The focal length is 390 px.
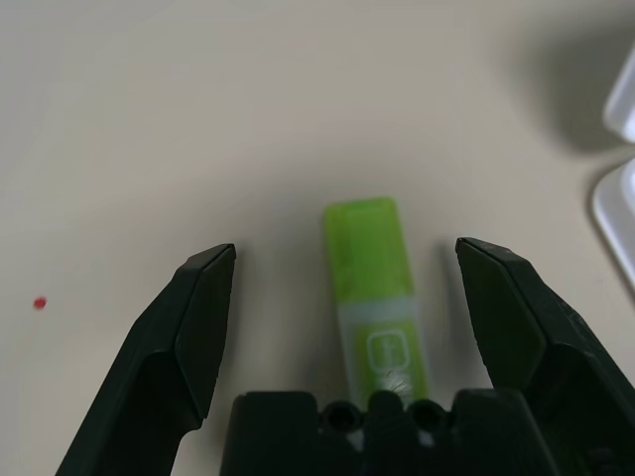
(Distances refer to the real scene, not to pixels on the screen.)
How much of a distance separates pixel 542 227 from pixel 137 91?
158mm

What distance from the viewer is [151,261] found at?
5.22 inches

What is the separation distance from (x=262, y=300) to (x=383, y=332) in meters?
0.04

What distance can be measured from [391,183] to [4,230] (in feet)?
0.45

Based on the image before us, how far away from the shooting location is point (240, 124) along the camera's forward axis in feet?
0.48

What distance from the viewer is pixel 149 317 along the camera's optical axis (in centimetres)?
8.6

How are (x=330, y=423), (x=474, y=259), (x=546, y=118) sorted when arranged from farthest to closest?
(x=546, y=118) → (x=474, y=259) → (x=330, y=423)

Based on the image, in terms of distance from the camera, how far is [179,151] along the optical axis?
144 mm

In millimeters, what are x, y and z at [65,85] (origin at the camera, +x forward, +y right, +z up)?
(152, -99, 61)

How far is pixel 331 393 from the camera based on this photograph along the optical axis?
121 millimetres

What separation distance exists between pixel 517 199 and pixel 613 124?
0.04 metres

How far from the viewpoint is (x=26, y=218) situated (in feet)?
0.45

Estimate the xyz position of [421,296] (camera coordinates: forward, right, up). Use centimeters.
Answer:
(12.9, 3.4, -1.8)

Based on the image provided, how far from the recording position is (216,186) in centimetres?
14.0

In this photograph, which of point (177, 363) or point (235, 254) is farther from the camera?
point (235, 254)

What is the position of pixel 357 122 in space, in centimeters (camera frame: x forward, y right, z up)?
(14.7, 1.5, 4.4)

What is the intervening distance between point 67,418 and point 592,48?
22.9 cm

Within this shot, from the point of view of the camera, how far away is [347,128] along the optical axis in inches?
5.76

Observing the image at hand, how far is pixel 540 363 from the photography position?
7.7cm

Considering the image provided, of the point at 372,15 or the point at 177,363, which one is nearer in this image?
the point at 177,363

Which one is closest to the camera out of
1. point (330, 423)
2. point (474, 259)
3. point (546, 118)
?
point (330, 423)

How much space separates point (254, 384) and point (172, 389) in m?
0.04
